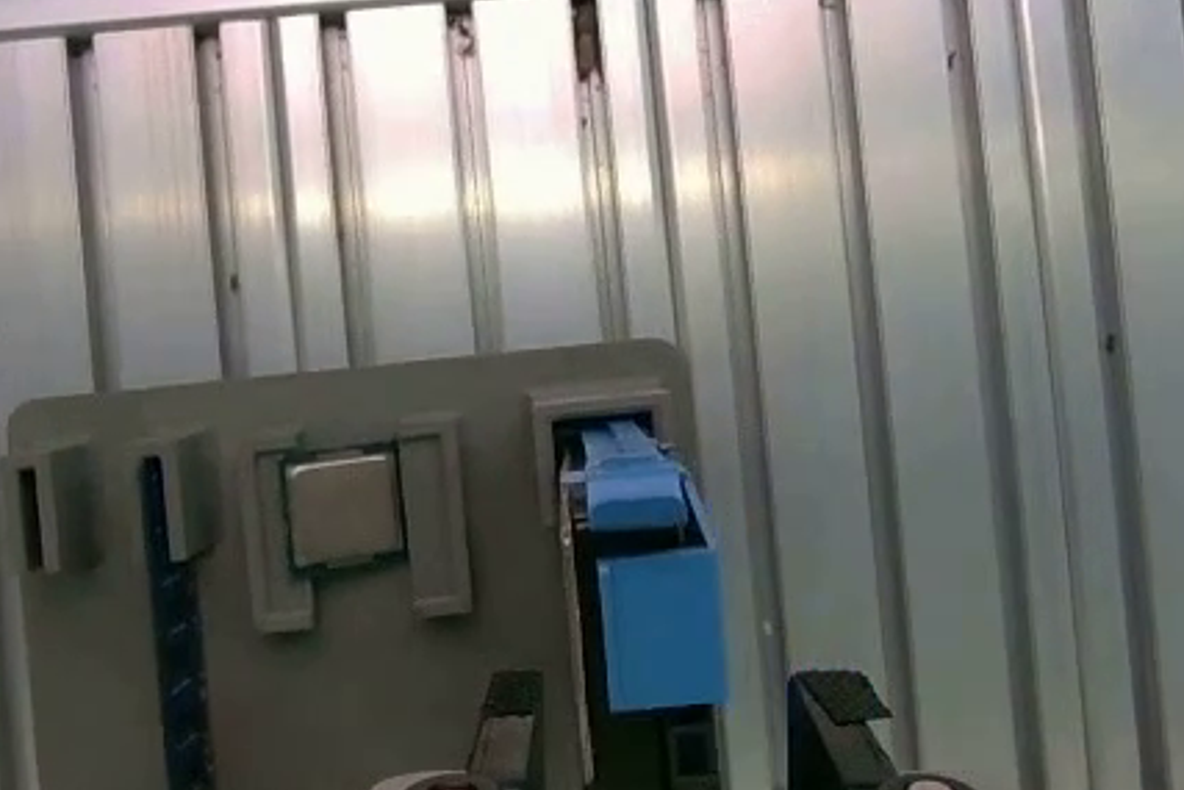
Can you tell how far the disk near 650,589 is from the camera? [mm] 187 millimetres
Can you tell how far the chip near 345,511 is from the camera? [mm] 326 millimetres
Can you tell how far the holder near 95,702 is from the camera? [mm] 330 millimetres
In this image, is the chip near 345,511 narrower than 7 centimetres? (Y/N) Y
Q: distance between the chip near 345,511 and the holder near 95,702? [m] 0.097 metres
